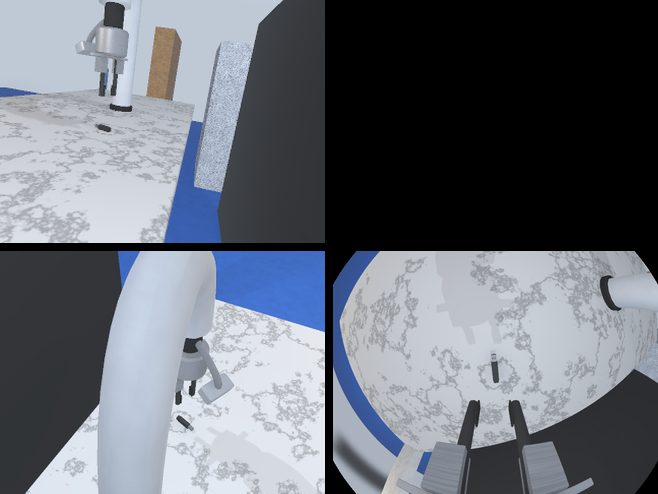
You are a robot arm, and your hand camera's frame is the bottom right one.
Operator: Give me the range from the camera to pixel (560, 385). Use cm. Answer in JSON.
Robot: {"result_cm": 21}
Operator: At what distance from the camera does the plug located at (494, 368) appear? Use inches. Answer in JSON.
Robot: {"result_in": 7}
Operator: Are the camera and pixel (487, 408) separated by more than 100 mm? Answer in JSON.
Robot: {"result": true}
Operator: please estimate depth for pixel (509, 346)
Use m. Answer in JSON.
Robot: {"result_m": 0.18}
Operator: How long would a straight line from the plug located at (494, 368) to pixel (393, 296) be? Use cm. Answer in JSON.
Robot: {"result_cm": 26}
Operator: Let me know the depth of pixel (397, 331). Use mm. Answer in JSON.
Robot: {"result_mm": 160}
